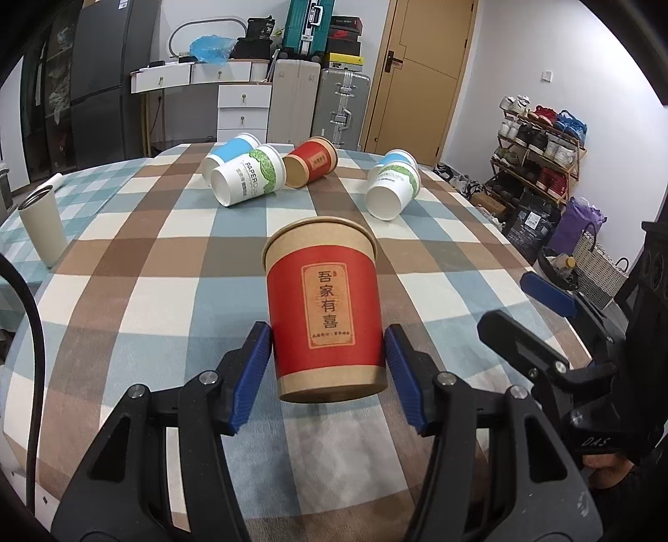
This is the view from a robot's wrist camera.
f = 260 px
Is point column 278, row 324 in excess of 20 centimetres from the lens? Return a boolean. False
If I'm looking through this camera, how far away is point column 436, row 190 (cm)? 51.0 centimetres.
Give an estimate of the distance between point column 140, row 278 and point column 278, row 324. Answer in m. 0.176 metres.
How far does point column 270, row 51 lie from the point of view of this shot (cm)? 122.5 centimetres.
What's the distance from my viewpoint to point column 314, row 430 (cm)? 13.4 centimetres.
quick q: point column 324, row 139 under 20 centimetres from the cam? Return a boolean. False
